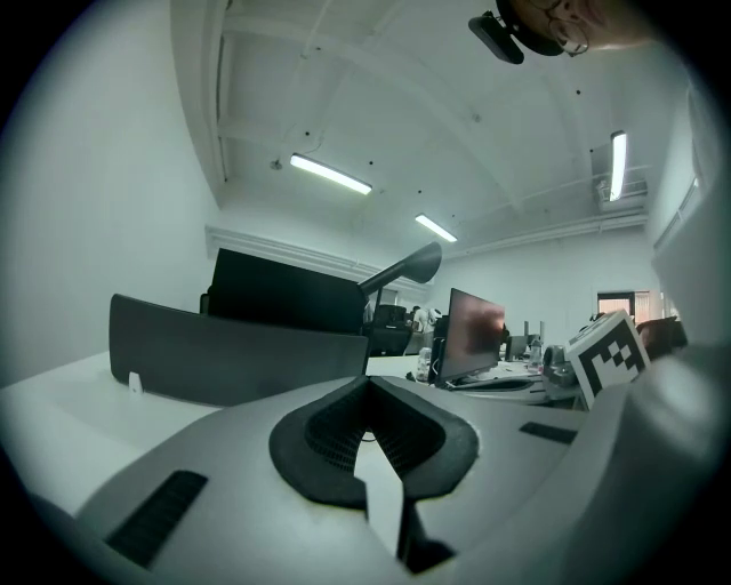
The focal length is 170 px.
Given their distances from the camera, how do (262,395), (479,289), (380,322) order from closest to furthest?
(262,395)
(380,322)
(479,289)

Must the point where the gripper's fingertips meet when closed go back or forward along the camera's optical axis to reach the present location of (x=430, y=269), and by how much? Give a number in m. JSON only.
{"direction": "forward", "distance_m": 0.411}

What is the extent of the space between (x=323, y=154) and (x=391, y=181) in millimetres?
1270

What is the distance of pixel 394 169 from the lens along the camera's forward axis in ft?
8.486

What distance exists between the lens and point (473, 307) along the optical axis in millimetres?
690

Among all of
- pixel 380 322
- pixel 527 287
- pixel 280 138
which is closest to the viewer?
pixel 380 322

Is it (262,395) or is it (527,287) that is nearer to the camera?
(262,395)

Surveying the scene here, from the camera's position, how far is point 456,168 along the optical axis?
7.624ft

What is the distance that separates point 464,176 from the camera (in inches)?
95.71

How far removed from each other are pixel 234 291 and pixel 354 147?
2.863m

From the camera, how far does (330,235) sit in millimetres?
3544

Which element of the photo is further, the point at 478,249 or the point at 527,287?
the point at 478,249

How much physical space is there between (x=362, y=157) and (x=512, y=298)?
399.3cm

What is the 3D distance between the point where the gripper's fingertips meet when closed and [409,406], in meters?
0.045

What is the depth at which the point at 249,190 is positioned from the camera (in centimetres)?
278.3

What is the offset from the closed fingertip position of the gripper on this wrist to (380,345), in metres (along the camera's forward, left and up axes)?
(1.545, -0.126, -0.491)

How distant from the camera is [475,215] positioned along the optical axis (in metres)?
3.274

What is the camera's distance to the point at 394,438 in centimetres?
7.3

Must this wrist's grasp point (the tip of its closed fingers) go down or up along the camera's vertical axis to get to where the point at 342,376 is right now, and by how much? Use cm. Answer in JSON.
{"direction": "down", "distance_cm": 22.0}

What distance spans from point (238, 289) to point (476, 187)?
374.0 cm

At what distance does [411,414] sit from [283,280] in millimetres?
623

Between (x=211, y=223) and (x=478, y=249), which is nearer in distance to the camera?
(x=211, y=223)

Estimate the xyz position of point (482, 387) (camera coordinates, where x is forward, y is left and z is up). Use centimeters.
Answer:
(16.3, -13.4, -11.3)

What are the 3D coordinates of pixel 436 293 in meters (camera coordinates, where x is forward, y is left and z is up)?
(4.459, -1.876, -0.063)

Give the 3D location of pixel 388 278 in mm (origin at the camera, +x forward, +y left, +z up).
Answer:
(507, -64, 37)

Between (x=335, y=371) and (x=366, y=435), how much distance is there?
20.6 cm

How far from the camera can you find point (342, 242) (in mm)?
3660
